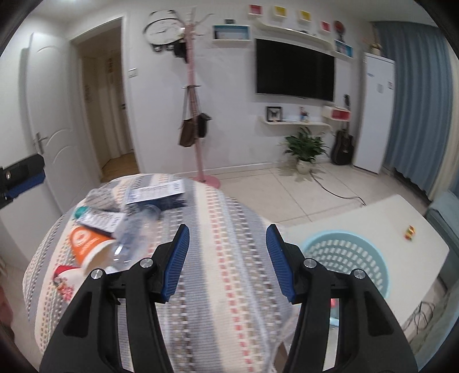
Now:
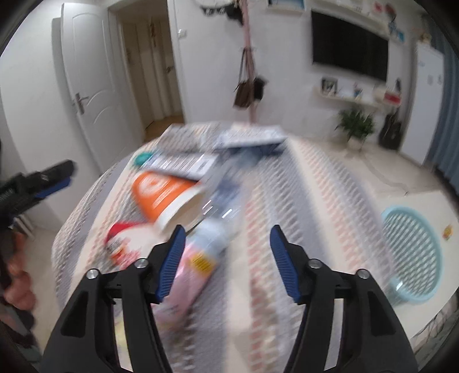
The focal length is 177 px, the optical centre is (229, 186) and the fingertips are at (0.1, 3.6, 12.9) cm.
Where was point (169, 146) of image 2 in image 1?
[95, 205]
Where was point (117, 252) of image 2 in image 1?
[60, 286]
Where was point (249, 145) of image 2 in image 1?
[154, 199]
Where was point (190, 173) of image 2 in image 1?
[106, 229]
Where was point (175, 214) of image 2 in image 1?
[91, 261]
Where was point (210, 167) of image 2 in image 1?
[119, 223]
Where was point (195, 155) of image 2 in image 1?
[111, 213]
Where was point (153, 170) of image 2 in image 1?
[83, 225]
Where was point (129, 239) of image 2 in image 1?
[66, 278]
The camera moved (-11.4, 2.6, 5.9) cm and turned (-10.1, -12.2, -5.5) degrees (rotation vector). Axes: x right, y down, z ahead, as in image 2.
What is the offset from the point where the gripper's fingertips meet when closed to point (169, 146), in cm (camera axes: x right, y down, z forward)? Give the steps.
Same point in image 1: (95, 205)
Lens distortion: too large to triangulate
Depth: about 28.8 cm
Right of the camera: about -10.3 cm
Down from the camera: about -6.9 cm
Offset = (right, down, depth) - fingertips = (-10.3, -6.9, 28.8) - (0.1, 3.6, 12.9) = (-10.4, -10.5, 15.9) cm
Between the fingers? no
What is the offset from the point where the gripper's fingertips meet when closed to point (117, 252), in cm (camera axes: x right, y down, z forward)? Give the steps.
Same point in image 1: (60, 286)
Lens distortion: too large to triangulate
Depth: about 16.1 cm
Right of the camera: about -12.8 cm
Down from the camera: about 7.5 cm
Offset = (right, down, depth) - fingertips = (-12.8, 7.5, 16.1) - (0.1, 3.6, 12.9) = (-12.9, 3.9, 3.2) cm
Between the fingers? no
